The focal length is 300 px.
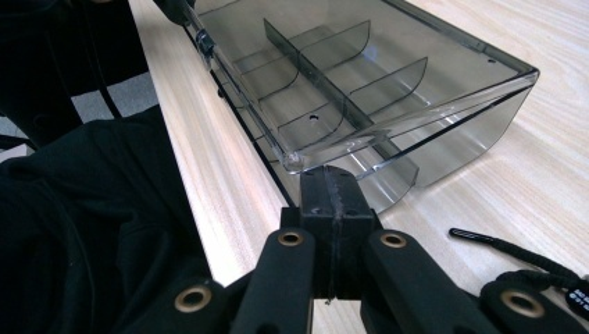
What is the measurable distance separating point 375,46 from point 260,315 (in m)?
0.223

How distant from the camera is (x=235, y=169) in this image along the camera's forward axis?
0.607 ft

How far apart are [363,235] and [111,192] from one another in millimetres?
275

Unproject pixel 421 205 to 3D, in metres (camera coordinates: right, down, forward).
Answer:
(0.065, 0.020, 0.154)

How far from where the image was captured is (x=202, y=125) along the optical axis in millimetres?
213

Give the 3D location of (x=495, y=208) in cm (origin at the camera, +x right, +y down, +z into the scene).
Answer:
(9.8, 2.0, 14.7)

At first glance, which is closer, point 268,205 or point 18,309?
point 268,205

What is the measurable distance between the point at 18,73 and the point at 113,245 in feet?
0.865

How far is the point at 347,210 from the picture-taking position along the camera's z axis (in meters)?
0.075

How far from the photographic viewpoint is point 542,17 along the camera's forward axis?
0.232 metres

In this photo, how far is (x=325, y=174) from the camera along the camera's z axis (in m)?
0.096

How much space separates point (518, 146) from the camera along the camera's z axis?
0.166 meters

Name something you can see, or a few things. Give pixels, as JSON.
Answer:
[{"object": "black cord", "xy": [514, 252]}]

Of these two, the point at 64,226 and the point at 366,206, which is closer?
the point at 366,206

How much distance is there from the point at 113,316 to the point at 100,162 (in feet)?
0.489

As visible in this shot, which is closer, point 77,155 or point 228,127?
point 228,127

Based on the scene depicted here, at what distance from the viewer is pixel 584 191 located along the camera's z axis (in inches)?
5.73

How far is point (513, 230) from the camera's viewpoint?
0.457 ft
